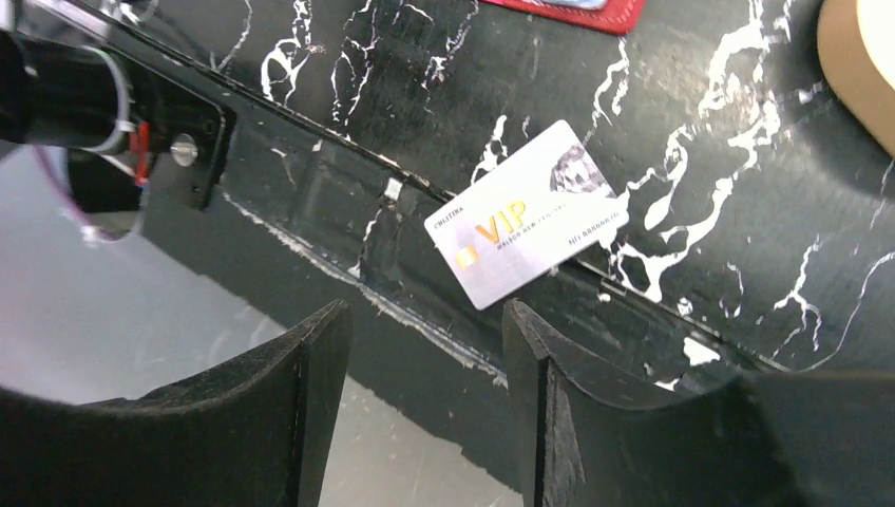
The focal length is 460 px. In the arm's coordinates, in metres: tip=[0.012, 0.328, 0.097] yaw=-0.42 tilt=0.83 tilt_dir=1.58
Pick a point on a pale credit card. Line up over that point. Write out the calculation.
Pale credit card: at (538, 210)
Going straight down, the gripper lands at: (500, 271)
Error right in the image: about 0.018 m
Error up in the image: about 0.030 m
Image right, in the arm's axes = (cos(yaw), sin(yaw)) = (cos(-0.42), sin(-0.42)) = (0.913, -0.408)
Image up, in the arm's axes = (-sin(yaw), cos(yaw)) = (0.408, 0.913)
Move = error right * image right + error up * image up = 0.018 * (0.913, -0.408) + 0.030 * (0.408, 0.913) = (0.029, 0.020) m
Target = tip + move = (0.012, 0.328) + (0.029, 0.020) = (0.041, 0.348) m
Distance to move = sqrt(0.029^2 + 0.020^2) = 0.035 m
Lined up already (within 0.02 m)? 0.035 >= 0.02, so no
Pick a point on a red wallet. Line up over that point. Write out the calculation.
Red wallet: at (613, 20)
Going straight down, the gripper lands at: (500, 271)
Error right in the image: about 0.049 m
Error up in the image: about 0.108 m
Image right, in the arm's axes = (cos(yaw), sin(yaw)) = (cos(-0.42), sin(-0.42)) = (0.913, -0.408)
Image up, in the arm's axes = (-sin(yaw), cos(yaw)) = (0.408, 0.913)
Move = error right * image right + error up * image up = 0.049 * (0.913, -0.408) + 0.108 * (0.408, 0.913) = (0.089, 0.079) m
Target = tip + move = (0.012, 0.328) + (0.089, 0.079) = (0.101, 0.407) m
Distance to move = sqrt(0.089^2 + 0.079^2) = 0.119 m
Lined up already (within 0.02 m)? 0.119 >= 0.02, so no
